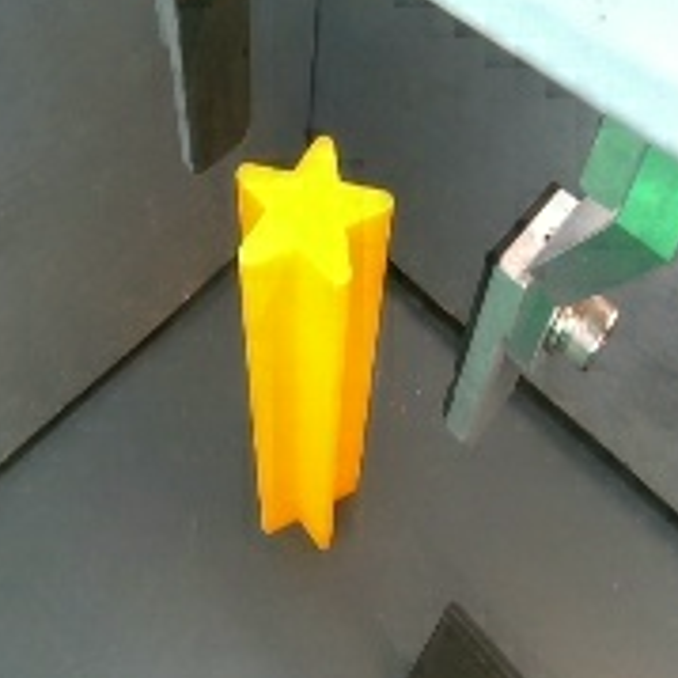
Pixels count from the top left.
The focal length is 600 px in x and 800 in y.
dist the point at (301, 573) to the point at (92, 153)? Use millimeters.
approximately 208 mm
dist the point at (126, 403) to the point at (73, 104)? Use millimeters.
approximately 128 mm
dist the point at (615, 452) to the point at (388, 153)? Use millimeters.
approximately 188 mm
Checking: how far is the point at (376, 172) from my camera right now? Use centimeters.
approximately 39 cm
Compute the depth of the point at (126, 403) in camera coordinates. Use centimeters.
approximately 33 cm
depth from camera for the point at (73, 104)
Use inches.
approximately 13 in
